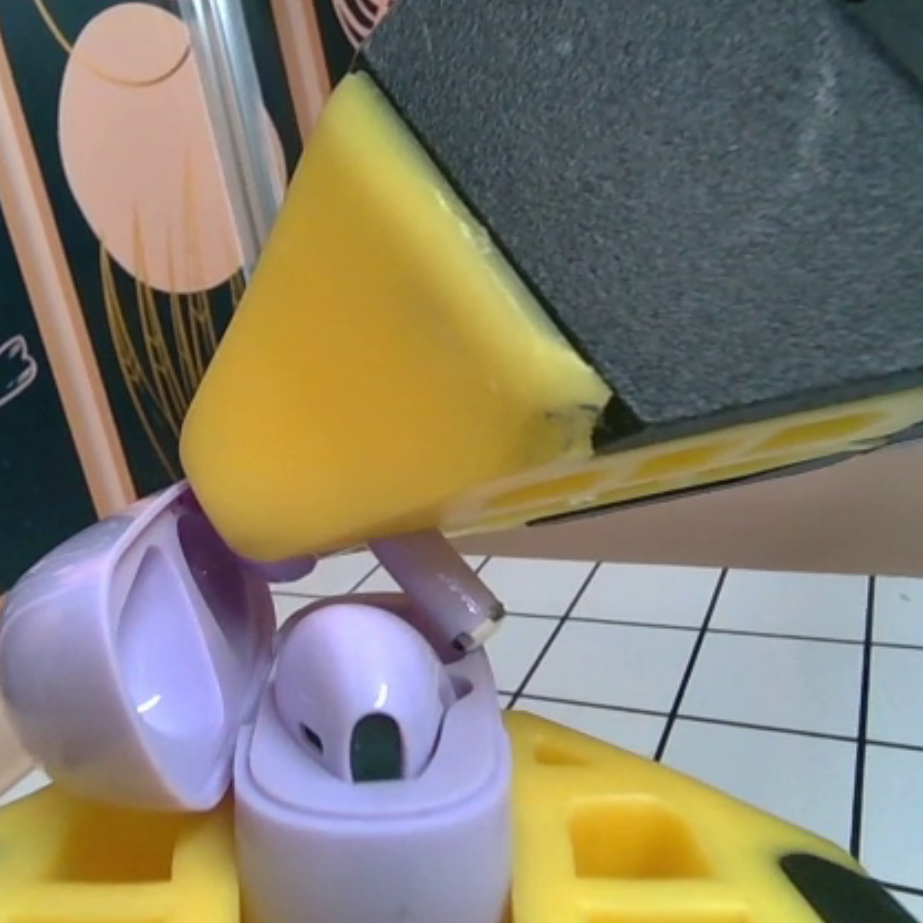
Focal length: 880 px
> Suppose the image is mirrored across its horizontal midline. Is the lid then right or left of centre?
left
> In a horizontally flipped copy of this photo, is the lid to the left or right of the lilac earbud @ (361, 685)?
right
